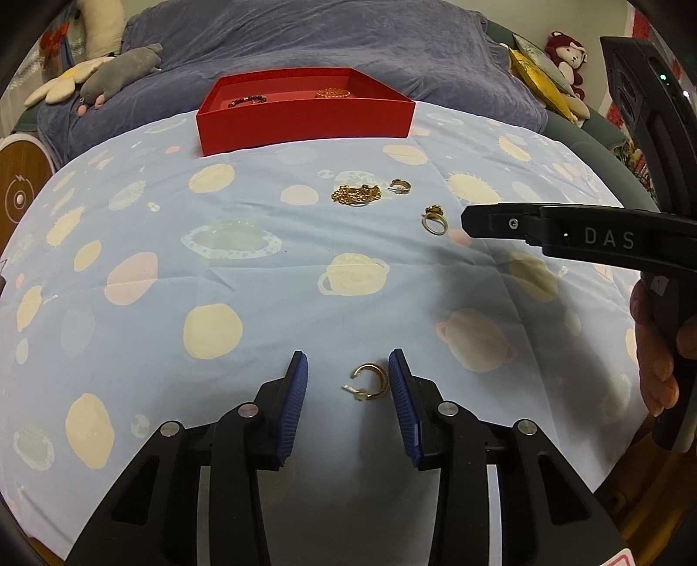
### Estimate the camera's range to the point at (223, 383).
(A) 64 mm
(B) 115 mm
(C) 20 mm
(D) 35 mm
B

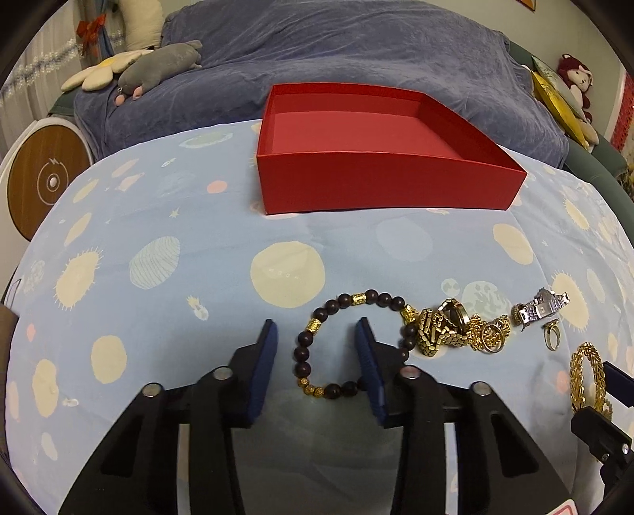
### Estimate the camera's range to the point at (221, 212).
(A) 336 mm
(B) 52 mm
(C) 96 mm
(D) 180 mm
D

